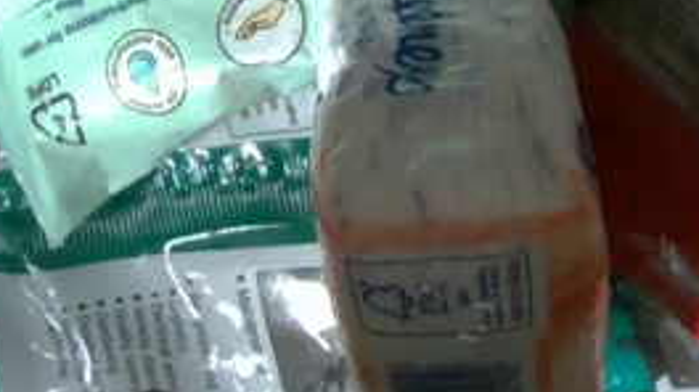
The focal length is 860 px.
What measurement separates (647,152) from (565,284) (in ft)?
0.173

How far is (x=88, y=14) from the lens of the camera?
0.429ft

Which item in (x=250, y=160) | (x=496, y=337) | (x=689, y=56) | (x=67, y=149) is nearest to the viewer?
(x=496, y=337)

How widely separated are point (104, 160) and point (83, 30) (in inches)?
0.86

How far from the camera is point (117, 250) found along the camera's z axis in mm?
174

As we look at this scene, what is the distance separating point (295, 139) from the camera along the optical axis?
0.518 feet

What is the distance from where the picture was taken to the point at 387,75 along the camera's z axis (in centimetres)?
8.4

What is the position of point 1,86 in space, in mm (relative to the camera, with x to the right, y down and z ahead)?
(-54, -18, 143)

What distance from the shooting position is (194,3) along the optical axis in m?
0.126

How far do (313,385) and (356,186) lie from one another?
102 mm

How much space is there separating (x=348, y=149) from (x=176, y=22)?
0.190ft

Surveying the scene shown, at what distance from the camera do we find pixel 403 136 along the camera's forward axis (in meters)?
0.078

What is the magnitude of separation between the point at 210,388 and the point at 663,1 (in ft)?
0.375

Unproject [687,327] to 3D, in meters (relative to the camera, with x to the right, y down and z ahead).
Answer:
(0.056, 0.022, 0.137)

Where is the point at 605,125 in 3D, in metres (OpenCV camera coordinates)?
(0.038, -0.010, 0.124)

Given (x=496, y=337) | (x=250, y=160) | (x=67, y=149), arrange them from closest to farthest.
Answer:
(x=496, y=337), (x=67, y=149), (x=250, y=160)

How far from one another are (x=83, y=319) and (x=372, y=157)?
118mm

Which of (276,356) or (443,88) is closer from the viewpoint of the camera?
(443,88)

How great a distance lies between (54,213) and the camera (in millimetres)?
150

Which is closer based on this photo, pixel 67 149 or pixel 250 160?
pixel 67 149

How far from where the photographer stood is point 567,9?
0.124 m

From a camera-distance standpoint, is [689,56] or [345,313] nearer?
[345,313]

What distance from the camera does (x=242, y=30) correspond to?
12.4 cm
